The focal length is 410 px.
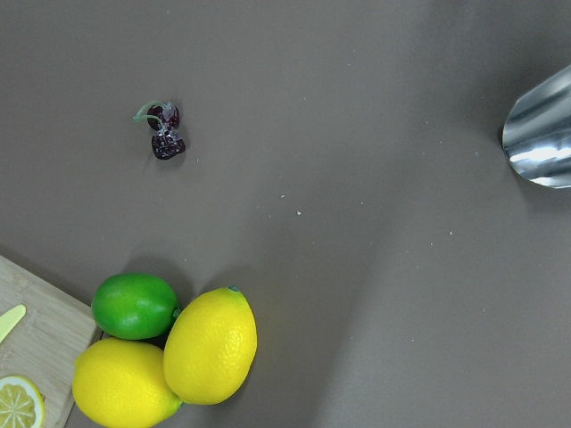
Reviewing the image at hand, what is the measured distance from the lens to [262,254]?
1.126 feet

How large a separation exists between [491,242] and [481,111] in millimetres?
99

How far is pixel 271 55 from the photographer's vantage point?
0.35 metres

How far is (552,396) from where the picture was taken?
0.964 ft

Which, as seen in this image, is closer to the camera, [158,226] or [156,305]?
[156,305]

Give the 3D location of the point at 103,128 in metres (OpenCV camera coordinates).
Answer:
(-0.169, -0.077, 0.380)

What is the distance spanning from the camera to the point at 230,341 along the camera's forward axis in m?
0.29

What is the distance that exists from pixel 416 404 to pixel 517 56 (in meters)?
0.27

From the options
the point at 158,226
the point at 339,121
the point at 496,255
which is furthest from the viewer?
the point at 158,226

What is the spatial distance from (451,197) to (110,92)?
31.1 centimetres

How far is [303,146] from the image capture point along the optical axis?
1.112 ft

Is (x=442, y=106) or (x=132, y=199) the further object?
(x=132, y=199)

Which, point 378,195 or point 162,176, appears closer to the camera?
point 378,195

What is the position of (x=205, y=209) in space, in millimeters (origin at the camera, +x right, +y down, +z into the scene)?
(-70, -3, 355)

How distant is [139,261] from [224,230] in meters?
0.08

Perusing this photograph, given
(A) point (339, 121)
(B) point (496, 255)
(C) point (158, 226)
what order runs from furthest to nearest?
(C) point (158, 226) > (A) point (339, 121) > (B) point (496, 255)

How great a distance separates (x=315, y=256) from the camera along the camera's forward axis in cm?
33.4

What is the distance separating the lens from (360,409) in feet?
1.06

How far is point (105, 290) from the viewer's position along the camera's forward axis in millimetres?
322

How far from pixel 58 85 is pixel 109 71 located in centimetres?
5.6

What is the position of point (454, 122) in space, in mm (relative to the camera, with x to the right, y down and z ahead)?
(128, -69, 314)

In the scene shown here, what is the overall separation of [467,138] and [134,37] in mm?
302

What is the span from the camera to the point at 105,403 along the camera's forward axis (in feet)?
0.99
